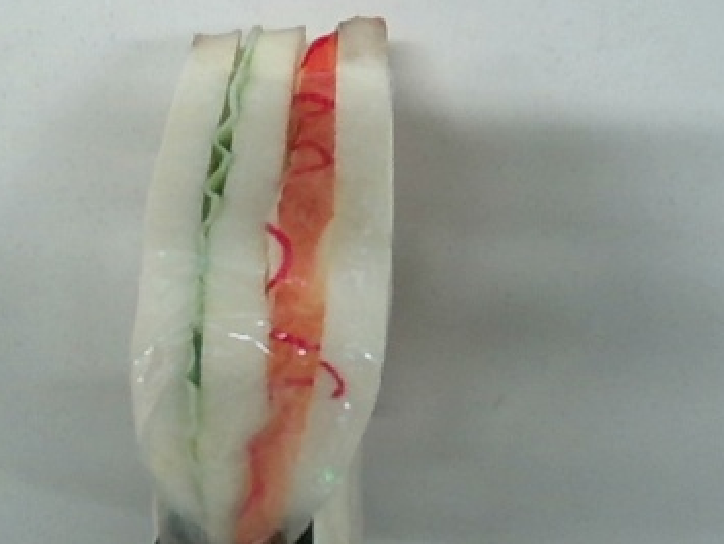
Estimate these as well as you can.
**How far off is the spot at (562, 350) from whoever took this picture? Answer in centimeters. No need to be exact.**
25 cm

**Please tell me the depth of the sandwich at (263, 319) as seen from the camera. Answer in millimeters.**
135 mm

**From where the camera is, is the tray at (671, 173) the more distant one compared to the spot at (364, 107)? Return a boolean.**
True

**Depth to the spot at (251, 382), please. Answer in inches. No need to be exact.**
5 in

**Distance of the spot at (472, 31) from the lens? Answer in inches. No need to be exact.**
8 in

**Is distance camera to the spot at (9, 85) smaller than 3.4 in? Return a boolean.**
False

